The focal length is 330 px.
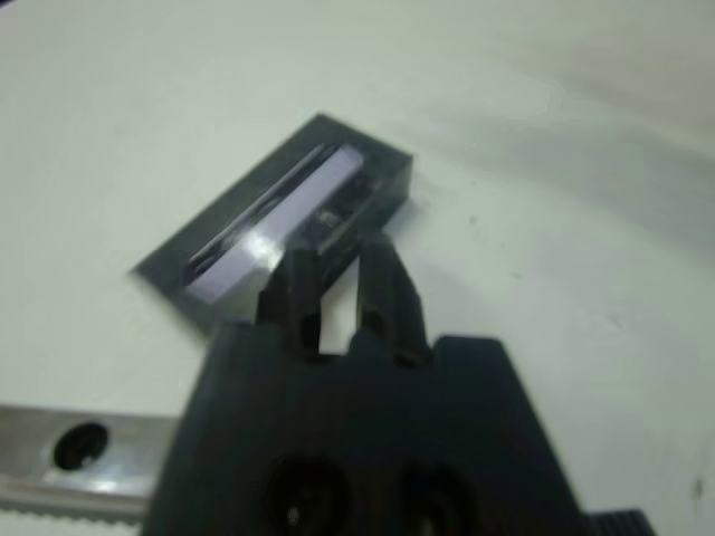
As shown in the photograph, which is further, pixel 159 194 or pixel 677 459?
pixel 159 194

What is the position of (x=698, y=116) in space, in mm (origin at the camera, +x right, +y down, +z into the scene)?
(185, -78, 160)

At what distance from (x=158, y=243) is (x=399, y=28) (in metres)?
0.208

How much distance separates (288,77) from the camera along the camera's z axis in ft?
0.685

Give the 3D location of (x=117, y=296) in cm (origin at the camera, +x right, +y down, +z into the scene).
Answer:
(-9.8, 1.2, 14.7)

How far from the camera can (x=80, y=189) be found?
0.182 meters

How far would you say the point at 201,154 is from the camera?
0.185 m

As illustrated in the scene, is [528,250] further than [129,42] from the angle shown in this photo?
No

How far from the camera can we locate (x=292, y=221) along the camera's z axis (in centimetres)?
12.4

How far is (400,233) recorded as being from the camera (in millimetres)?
146

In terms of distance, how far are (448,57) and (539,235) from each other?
133mm

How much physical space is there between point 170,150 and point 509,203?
18.2 cm

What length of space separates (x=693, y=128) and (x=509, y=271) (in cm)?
13.1

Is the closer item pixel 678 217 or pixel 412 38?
pixel 678 217

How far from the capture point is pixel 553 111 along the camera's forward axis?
17.0 cm

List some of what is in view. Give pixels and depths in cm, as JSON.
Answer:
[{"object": "pale grey-blue strip", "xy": [274, 229], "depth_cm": 12.3}]

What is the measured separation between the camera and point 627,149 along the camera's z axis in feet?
0.507

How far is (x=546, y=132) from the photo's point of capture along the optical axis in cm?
16.4
